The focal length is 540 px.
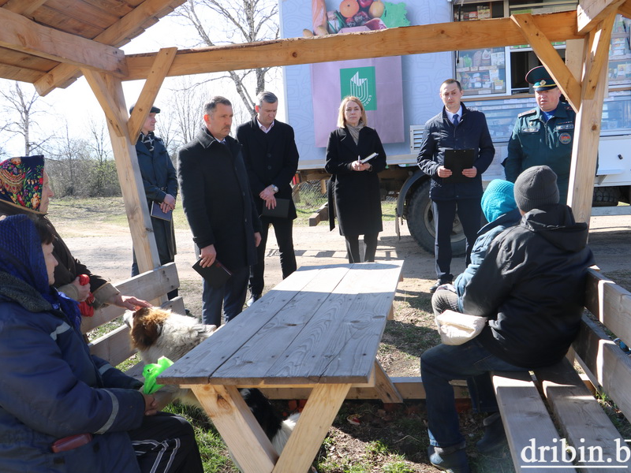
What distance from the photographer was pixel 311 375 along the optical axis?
74.6 inches

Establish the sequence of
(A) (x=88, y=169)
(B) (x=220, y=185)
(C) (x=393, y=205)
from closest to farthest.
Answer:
(B) (x=220, y=185), (C) (x=393, y=205), (A) (x=88, y=169)

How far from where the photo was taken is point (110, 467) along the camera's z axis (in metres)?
1.81

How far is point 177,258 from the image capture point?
851 cm

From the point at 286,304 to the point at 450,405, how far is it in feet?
3.30

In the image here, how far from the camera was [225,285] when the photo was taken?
3980mm

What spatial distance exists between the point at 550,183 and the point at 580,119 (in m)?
1.85

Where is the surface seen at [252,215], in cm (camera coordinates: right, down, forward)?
(-49, -16, 415)

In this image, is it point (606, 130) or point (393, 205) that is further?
point (393, 205)

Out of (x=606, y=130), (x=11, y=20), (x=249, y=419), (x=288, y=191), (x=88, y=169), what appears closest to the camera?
(x=249, y=419)

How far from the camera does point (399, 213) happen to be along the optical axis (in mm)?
7071

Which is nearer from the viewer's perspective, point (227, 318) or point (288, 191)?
point (227, 318)

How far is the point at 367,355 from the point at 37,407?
113 cm

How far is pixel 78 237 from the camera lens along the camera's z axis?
39.3ft

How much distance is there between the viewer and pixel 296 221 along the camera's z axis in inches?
476

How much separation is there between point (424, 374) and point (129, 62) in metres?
3.37

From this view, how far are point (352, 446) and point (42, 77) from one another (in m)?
3.63

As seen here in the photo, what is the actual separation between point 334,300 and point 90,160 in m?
24.8

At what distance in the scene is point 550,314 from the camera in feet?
7.85

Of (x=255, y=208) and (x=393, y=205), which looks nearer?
(x=255, y=208)

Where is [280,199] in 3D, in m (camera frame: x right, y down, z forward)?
(-0.32, -0.34, 4.98)

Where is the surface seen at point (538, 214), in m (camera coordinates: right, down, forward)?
(0.94, -0.10, 2.32)

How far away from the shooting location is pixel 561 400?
228 cm
